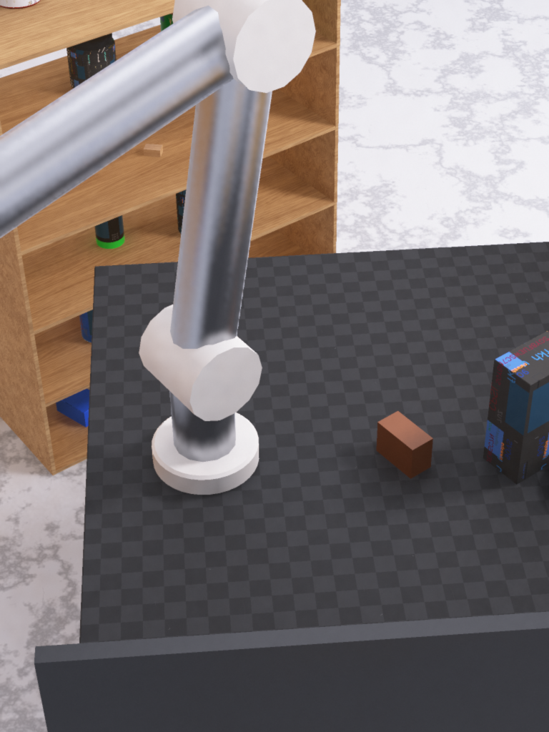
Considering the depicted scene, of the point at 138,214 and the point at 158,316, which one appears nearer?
the point at 158,316

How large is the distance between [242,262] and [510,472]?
466 mm

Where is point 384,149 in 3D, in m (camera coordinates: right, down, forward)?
(0.289, -0.572, 3.676)

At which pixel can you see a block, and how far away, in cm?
(404, 444), 181.6 cm

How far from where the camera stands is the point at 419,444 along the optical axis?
1812 millimetres

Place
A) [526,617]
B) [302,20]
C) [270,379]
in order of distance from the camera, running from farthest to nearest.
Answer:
[270,379]
[302,20]
[526,617]

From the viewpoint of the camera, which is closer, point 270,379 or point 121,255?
point 270,379

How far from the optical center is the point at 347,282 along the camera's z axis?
2.174 metres

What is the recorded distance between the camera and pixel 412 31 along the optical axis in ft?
13.751

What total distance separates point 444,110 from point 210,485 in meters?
2.265

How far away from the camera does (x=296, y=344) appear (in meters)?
2.056

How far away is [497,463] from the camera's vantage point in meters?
1.843

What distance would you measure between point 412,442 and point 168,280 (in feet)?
1.821

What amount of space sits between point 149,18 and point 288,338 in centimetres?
63.5

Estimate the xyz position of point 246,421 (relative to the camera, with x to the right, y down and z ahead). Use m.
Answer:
(-0.038, 0.075, 1.877)

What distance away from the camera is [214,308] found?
1.672 m

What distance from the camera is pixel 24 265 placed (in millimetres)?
2679

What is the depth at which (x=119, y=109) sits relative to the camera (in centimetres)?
141.3
